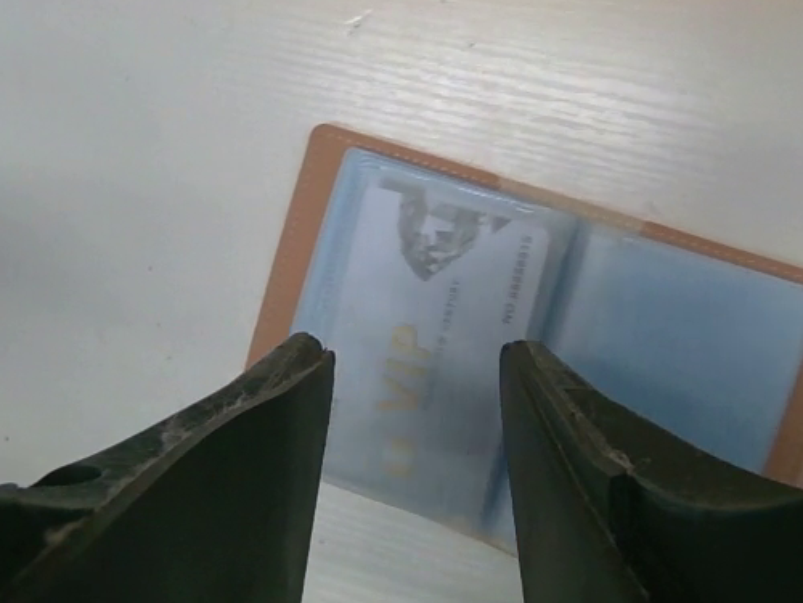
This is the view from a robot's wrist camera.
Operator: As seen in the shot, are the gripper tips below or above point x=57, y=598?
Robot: above
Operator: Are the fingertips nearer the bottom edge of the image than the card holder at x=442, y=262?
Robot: yes
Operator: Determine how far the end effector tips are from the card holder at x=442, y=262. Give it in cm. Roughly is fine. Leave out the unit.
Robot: 6
